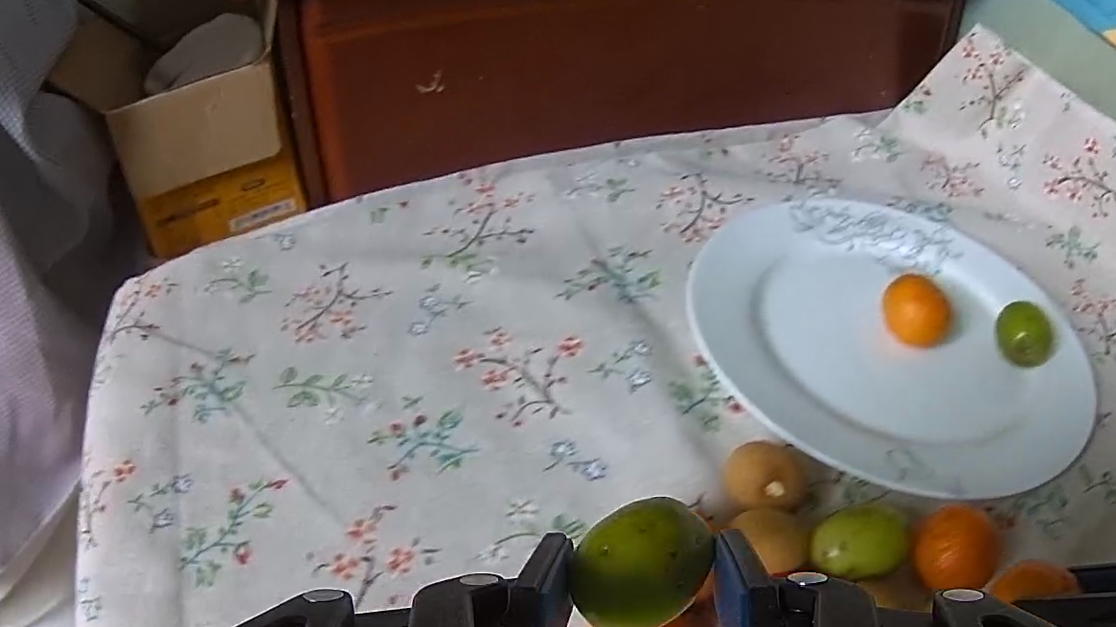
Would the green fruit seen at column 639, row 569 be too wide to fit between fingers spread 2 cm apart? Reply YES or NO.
YES
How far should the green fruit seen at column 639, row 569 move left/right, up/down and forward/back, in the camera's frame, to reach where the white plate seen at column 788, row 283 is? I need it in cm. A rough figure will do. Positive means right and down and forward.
7, -8, 20
